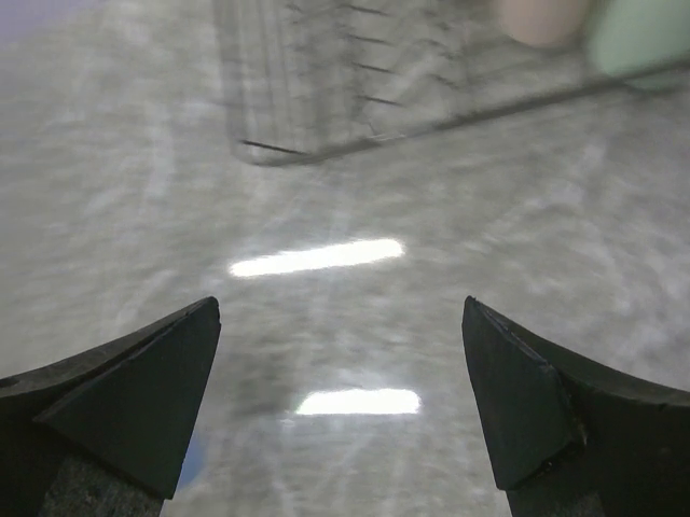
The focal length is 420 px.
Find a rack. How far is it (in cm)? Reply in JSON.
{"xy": [329, 78], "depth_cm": 46.4}
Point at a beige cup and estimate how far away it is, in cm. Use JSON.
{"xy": [547, 24], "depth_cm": 36.2}
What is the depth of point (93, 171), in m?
0.57
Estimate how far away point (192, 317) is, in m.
0.13
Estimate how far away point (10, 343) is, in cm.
61.3
